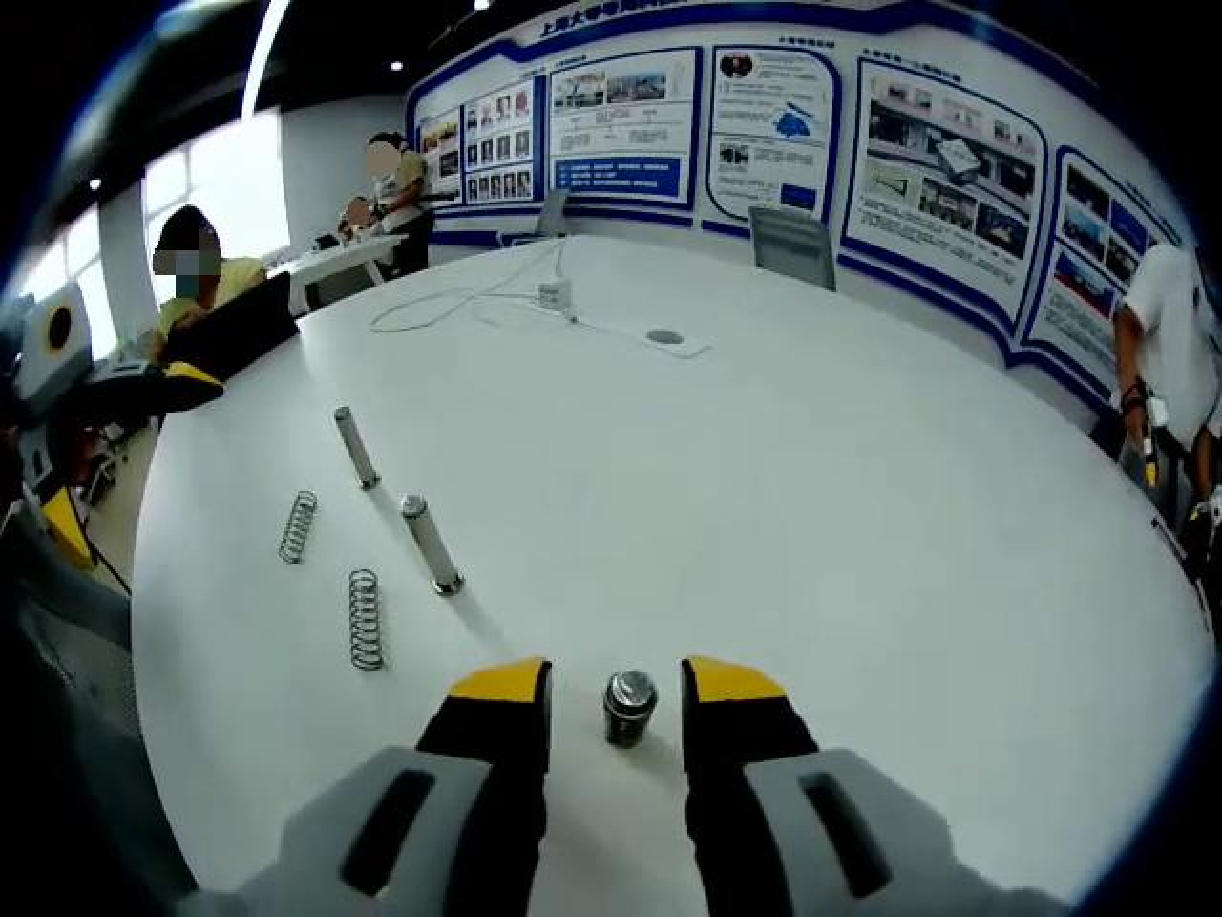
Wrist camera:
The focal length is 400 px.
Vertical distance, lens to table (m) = 0.166
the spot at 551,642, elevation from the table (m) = 0.000
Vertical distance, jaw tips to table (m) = 0.038
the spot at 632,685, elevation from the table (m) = 0.057
